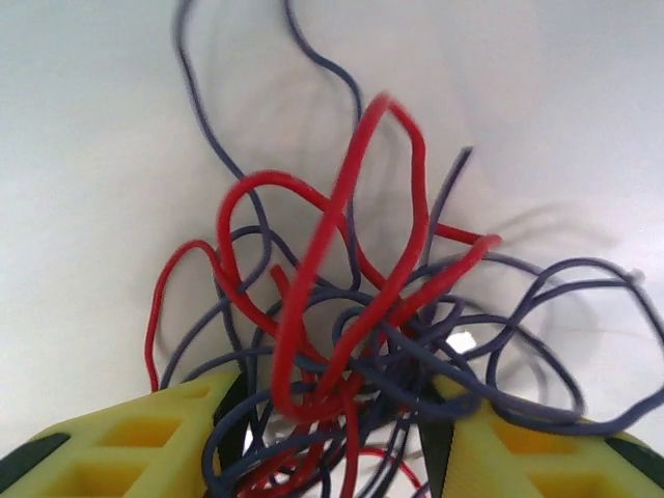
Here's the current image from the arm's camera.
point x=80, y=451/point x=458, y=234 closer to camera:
point x=80, y=451
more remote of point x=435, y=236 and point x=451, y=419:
point x=435, y=236
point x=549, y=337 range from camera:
11.0 cm
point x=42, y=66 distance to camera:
8.9 cm
